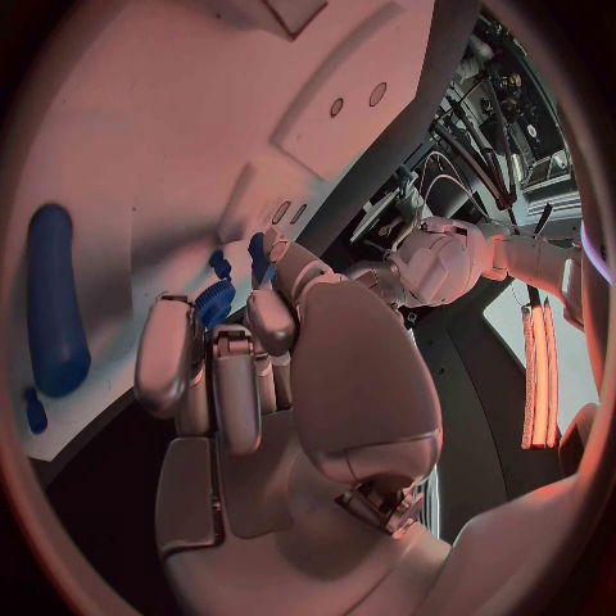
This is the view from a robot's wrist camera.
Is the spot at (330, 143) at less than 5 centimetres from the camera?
no
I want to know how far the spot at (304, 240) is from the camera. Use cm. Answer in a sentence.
The camera is separated from the spot at (304, 240) by 31.3 centimetres.
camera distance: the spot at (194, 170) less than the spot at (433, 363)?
yes
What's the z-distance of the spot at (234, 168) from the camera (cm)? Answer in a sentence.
Along the camera's viewing axis, the spot at (234, 168) is 8.0 centimetres out.
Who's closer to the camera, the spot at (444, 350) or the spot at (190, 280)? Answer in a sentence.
Of the spot at (444, 350) and the spot at (190, 280), the shallower in depth is the spot at (190, 280).
